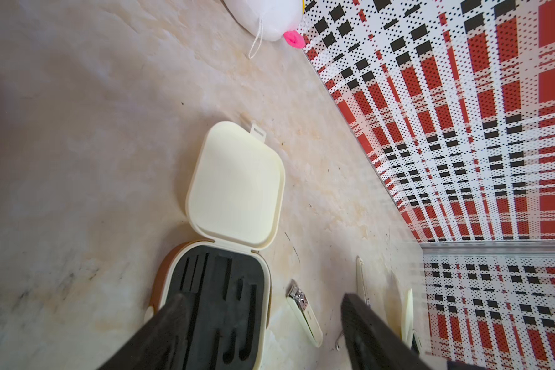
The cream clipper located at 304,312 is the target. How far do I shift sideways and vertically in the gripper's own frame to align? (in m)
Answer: Right 0.051 m / down 0.156 m
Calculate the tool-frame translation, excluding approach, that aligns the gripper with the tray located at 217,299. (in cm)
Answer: Left 3.9 cm / down 7.4 cm
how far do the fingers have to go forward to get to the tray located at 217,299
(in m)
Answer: Roughly 0.057 m
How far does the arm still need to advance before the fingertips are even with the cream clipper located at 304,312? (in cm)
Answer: Roughly 10.1 cm
